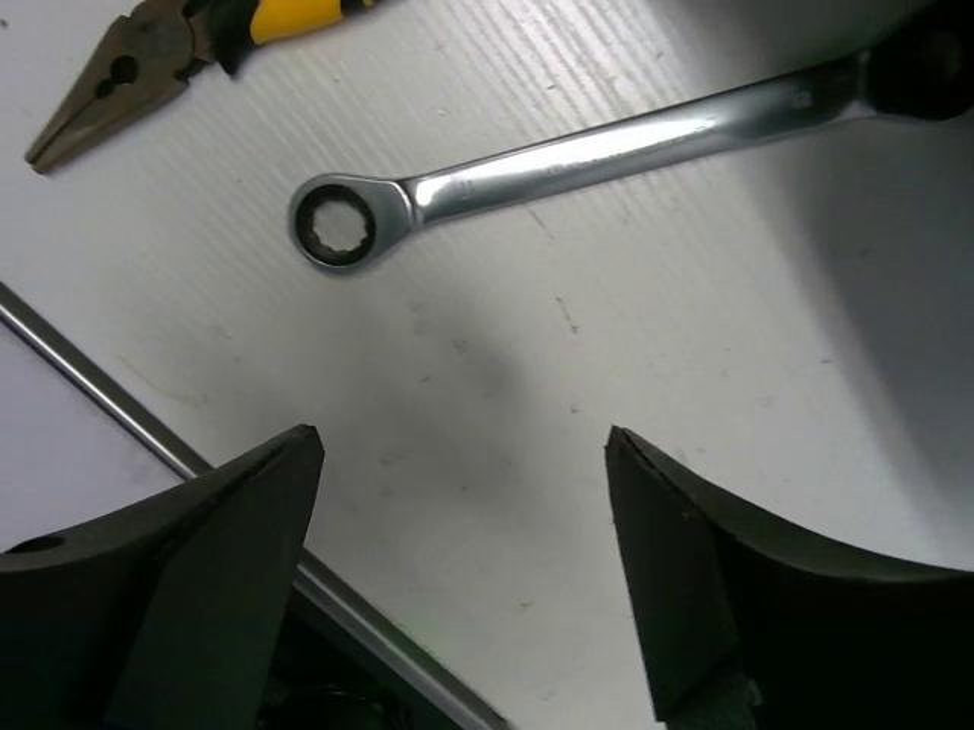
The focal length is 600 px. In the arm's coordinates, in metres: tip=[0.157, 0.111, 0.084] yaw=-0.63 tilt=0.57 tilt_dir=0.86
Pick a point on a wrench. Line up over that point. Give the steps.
Wrench: pixel (915, 75)
Where the gripper would land: (461, 356)
Offset right in the picture ~ 0.140 m
Offset up in the picture ~ 0.093 m
Picture right, in the arm's axes = (cos(yaw), sin(yaw)) = (cos(-0.63), sin(-0.63)) = (0.808, -0.589)
Picture up, in the arm's axes = (-sin(yaw), cos(yaw)) = (0.589, 0.808)
Move = offset right * picture right + offset up * picture up = 0.140 * (0.808, -0.589) + 0.093 * (0.589, 0.808) = (0.168, -0.007) m
Goal = tip + move = (0.157, 0.111) + (0.168, -0.007) = (0.325, 0.104) m
Length of the move = sqrt(0.168**2 + (-0.007)**2) = 0.168 m
Already lined up (within 0.02 m)? 0.168 >= 0.02, so no
